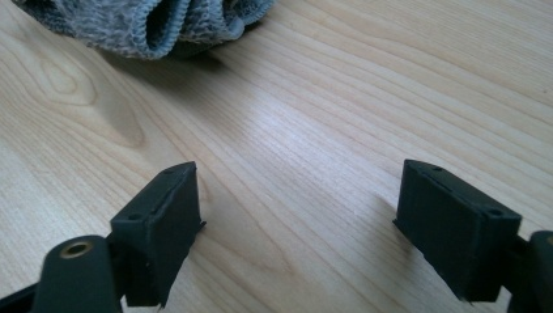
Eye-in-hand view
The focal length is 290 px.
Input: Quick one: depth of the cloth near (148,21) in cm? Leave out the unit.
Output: 11.2
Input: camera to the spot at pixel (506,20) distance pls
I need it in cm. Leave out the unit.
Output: 16.3
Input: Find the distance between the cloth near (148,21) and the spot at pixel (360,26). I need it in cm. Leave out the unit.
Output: 11.3
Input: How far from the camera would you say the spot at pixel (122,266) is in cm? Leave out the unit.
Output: 6.2
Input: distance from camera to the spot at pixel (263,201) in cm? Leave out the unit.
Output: 11.8
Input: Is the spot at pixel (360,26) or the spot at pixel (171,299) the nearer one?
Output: spot at pixel (171,299)
